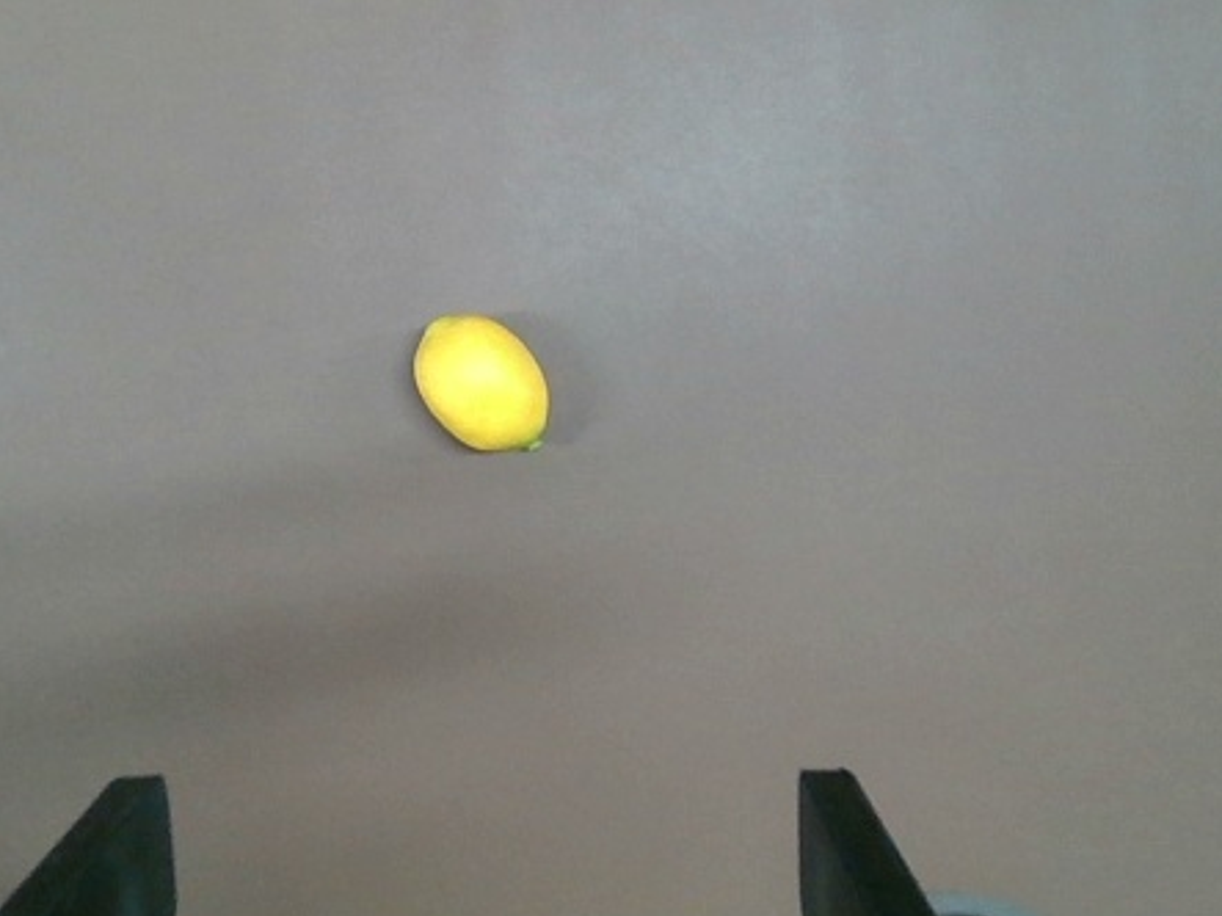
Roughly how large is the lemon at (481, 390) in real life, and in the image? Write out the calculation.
Physical size ≈ 7.2 cm
Opposite edges: (481, 315), (481, 448)
Size in the image = 448 - 315 = 133 px
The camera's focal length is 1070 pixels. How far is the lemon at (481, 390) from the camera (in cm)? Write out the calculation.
Distance = focal length * physical size / size in the image = 1070 * 7.2 / 133 = 57.9 cm
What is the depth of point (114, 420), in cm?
63.3
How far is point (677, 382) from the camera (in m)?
0.621
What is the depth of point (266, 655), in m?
0.648
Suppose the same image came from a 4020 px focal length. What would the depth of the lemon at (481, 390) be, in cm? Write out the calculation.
Distance = focal length * physical size / size in the image = 4020 * 7.2 / 133 = 217.6 cm
